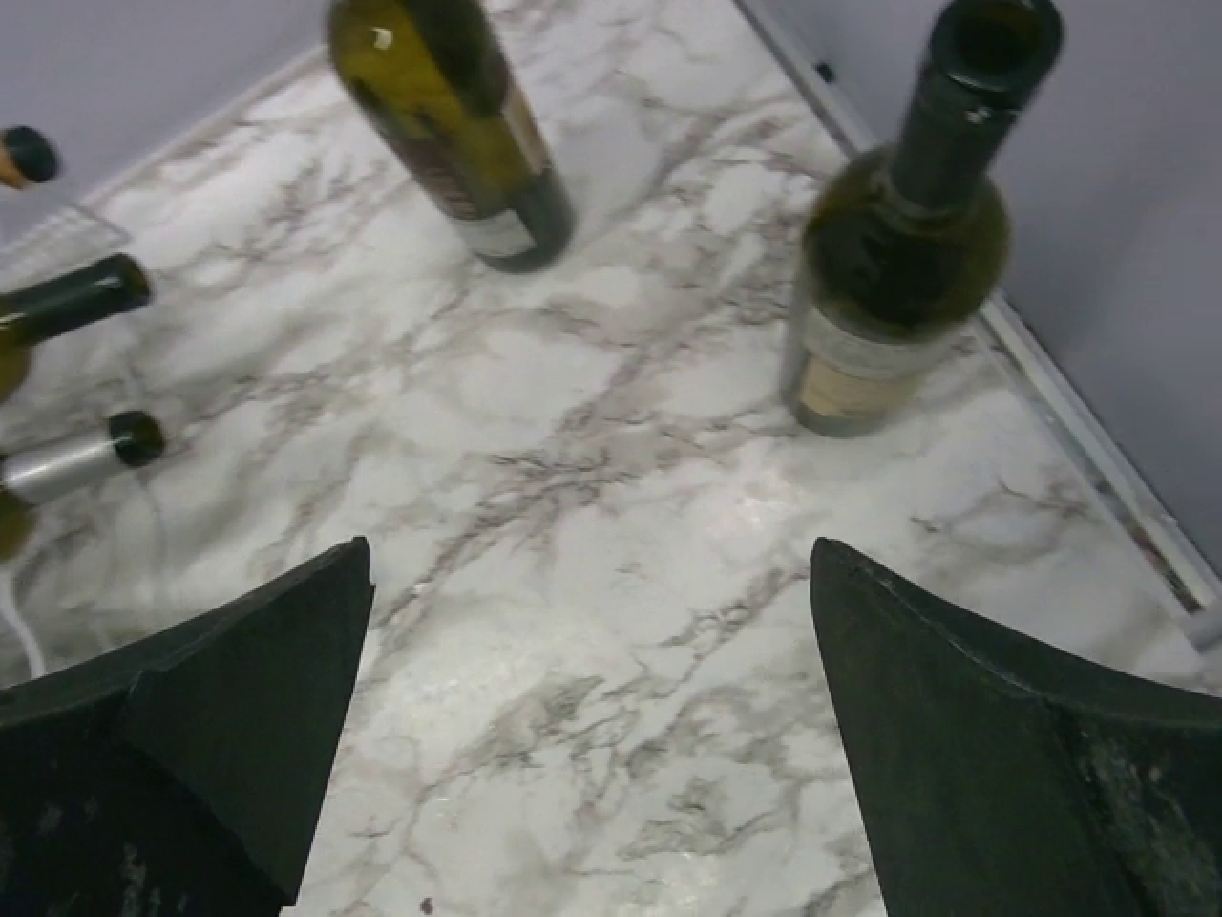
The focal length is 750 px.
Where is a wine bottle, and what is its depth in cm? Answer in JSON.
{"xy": [905, 237], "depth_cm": 24.4}
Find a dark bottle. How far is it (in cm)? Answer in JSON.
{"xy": [107, 287], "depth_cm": 38.3}
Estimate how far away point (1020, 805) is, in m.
0.07
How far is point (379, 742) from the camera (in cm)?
46.2
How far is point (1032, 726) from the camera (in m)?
0.07
